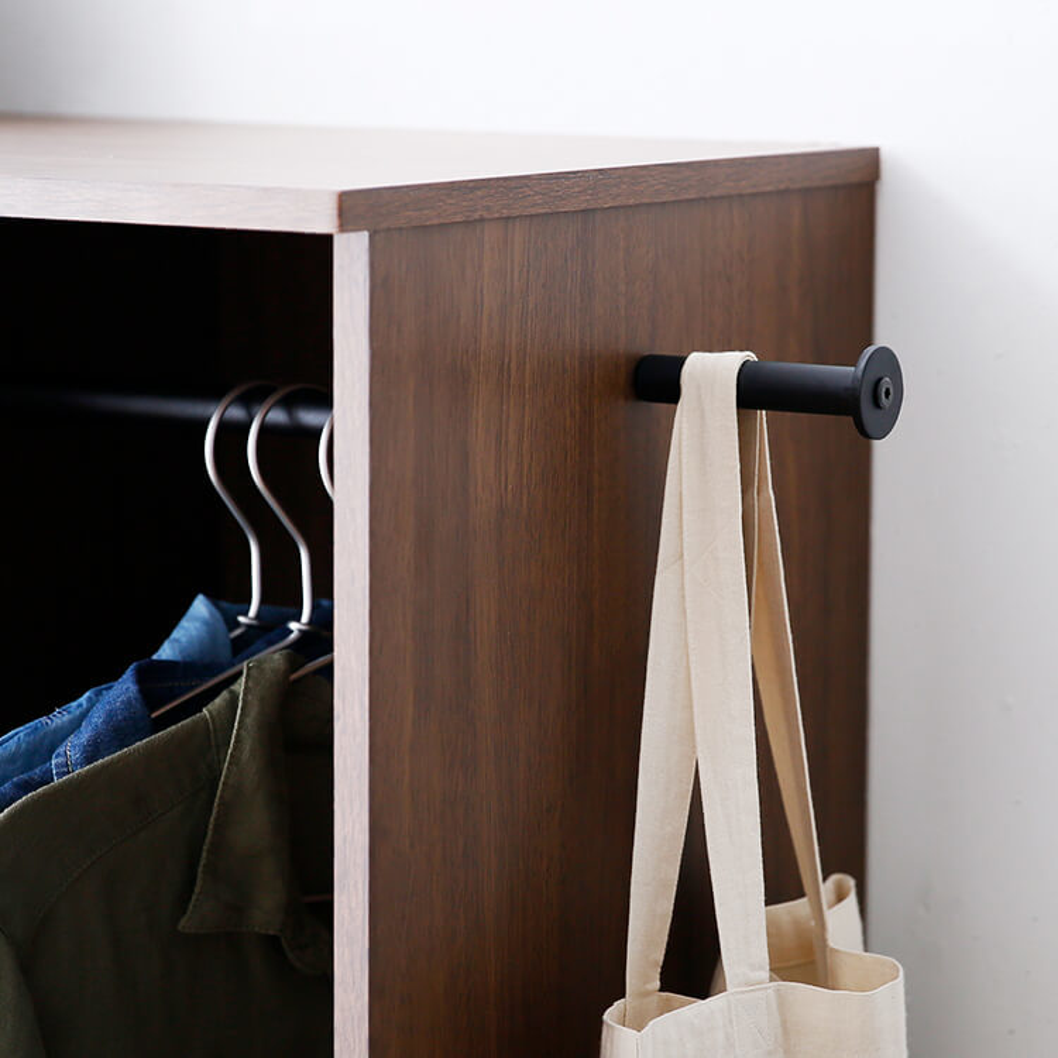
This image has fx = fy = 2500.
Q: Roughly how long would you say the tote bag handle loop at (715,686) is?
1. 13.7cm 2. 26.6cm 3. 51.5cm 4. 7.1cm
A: 2. 26.6cm
